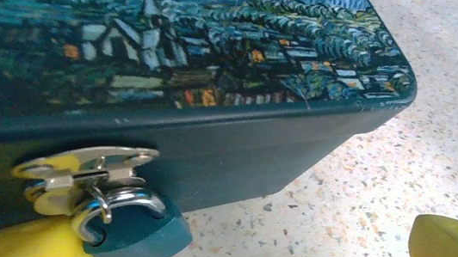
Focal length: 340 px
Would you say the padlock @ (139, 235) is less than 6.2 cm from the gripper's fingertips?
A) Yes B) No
A) Yes
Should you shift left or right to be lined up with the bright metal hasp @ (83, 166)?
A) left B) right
A) left
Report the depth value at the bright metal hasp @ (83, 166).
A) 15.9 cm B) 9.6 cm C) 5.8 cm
C) 5.8 cm
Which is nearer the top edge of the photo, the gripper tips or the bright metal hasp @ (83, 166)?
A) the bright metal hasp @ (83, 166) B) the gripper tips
A) the bright metal hasp @ (83, 166)
